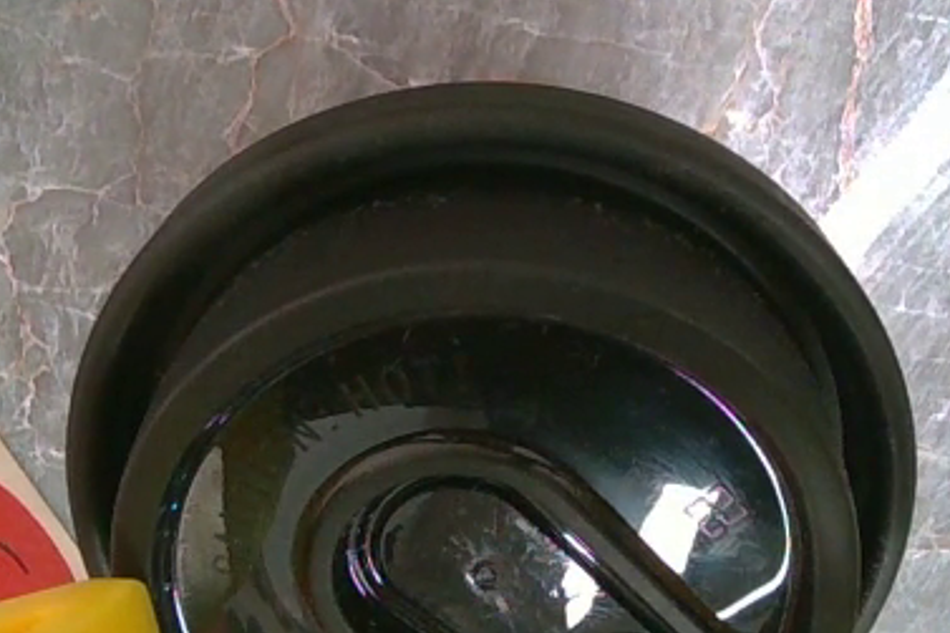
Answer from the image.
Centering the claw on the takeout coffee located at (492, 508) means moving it 6 mm to the left and 9 mm up.
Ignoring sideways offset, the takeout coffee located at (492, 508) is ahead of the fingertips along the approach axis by 6 mm.
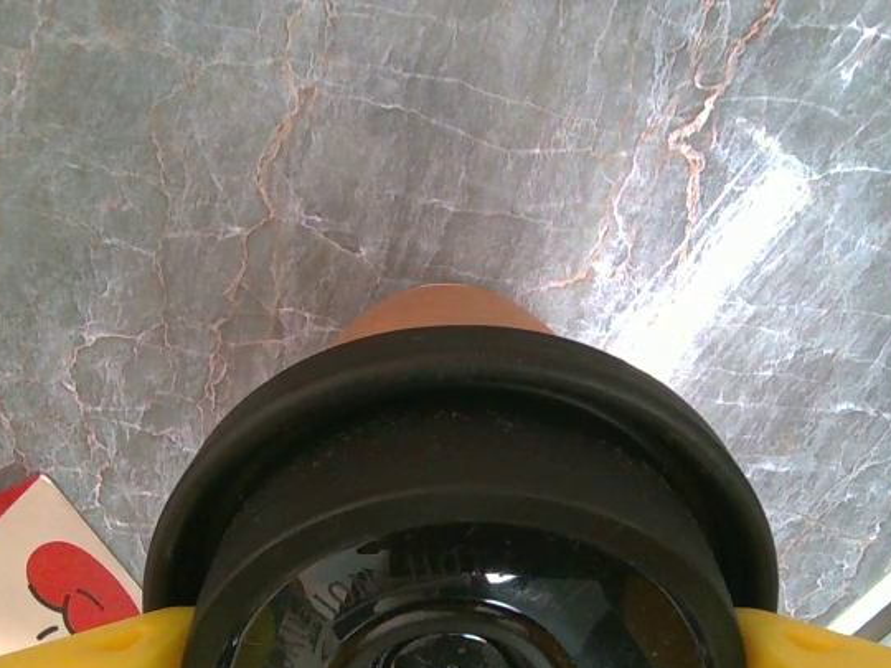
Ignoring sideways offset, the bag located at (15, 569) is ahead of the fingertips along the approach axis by 54 mm.
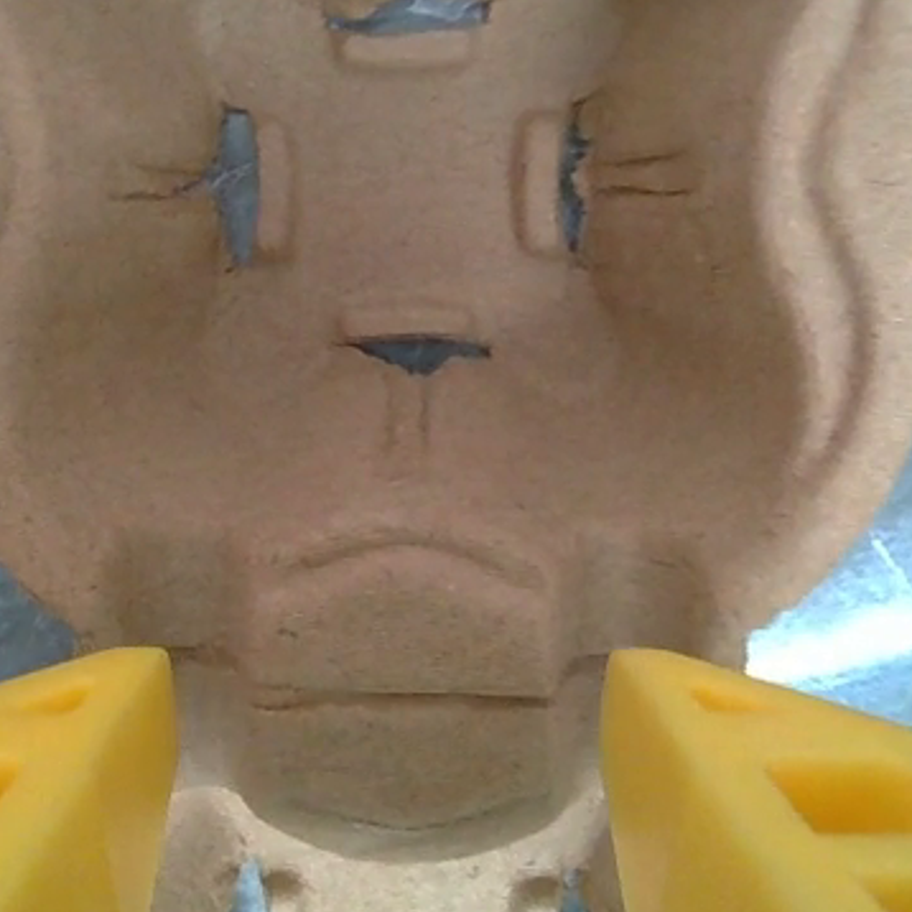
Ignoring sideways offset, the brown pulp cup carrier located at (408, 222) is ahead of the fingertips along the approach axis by 59 mm.
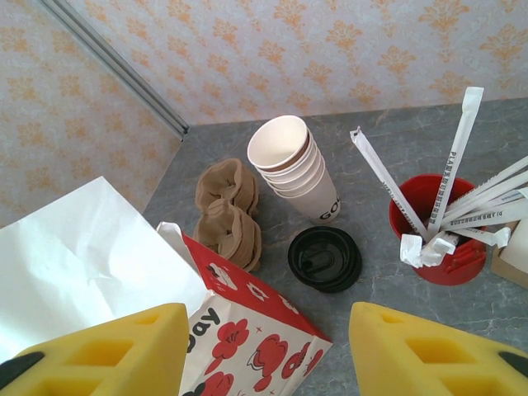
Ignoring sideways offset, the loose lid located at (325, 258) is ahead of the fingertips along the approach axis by 301 mm.
